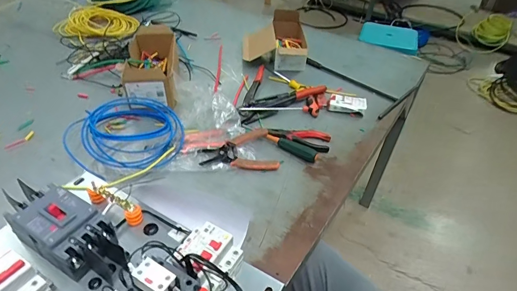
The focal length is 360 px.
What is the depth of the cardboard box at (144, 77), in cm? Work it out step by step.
Edges: (163, 24), (164, 104)
Real size ~ 19.1 cm
Size in the image = sqrt((164 - 163)**2 + (104 - 24)**2) = 80 px
Depth = focal length * real size / size in the image = 360 * 19.1 / 80 = 86.0 cm
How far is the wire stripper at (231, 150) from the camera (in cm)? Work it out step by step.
Edges: (198, 163), (280, 163)
Real size ~ 16.0 cm
Size in the image = 280 - 198 = 82 px
Depth = focal length * real size / size in the image = 360 * 16.0 / 82 = 70.2 cm
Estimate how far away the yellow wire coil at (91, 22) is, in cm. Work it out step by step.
Edges: (53, 30), (136, 19)
Real size ~ 26.3 cm
Size in the image = sqrt((136 - 53)**2 + (30 - 19)**2) = 84 px
Depth = focal length * real size / size in the image = 360 * 26.3 / 84 = 112.7 cm
